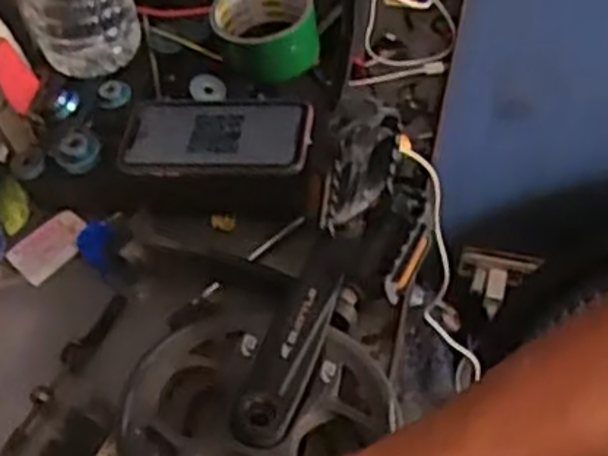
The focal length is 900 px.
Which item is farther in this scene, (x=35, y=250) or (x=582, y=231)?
(x=582, y=231)

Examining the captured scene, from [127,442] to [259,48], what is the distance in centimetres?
33.8

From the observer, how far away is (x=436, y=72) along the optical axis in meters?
0.833

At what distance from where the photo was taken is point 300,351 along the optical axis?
60.3cm

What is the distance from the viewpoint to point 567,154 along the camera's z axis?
1149 mm

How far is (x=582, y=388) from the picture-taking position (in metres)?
0.419

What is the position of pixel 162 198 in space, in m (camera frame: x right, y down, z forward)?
(-0.114, -0.024, 0.720)

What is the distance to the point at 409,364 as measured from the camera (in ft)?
4.170

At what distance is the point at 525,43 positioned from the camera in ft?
3.348

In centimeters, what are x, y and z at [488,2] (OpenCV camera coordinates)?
(19.9, -24.3, 96.9)

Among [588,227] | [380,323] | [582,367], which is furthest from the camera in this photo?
[588,227]

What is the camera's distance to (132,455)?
0.565m

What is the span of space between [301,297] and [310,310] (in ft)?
0.106

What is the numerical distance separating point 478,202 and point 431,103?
17.33 inches

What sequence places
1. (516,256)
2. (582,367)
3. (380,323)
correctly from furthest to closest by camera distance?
1. (516,256)
2. (380,323)
3. (582,367)

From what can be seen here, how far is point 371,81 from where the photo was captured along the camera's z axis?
0.835 metres

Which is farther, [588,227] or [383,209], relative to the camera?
[588,227]

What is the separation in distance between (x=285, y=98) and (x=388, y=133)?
14.2 centimetres

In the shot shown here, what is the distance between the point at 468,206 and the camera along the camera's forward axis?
1.235 meters

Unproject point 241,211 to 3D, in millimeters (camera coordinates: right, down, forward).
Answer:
(-50, -14, 724)

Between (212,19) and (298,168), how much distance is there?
16.7cm

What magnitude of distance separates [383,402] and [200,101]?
29.7 cm

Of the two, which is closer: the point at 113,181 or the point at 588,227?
the point at 113,181
